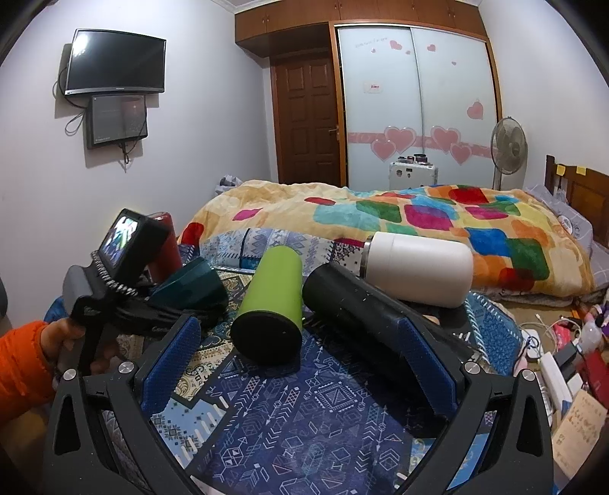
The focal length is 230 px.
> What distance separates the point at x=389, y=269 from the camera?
25.4 centimeters
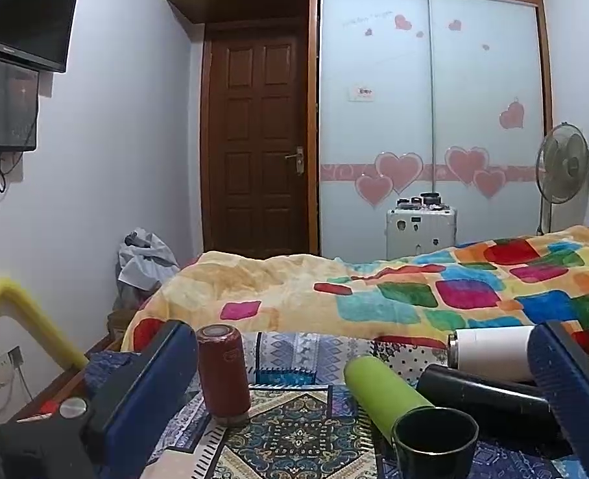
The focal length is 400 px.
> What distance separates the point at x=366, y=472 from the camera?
36.4 centimeters
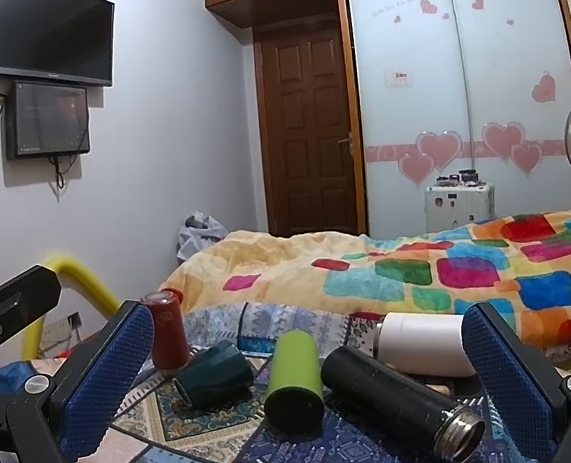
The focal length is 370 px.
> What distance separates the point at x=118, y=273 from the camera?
168.3 centimeters
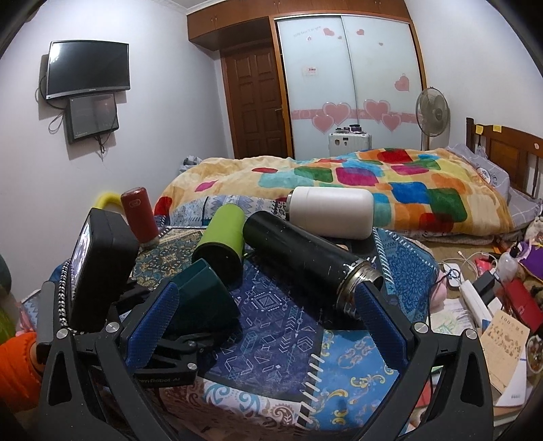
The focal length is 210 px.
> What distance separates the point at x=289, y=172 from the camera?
73.9 centimeters
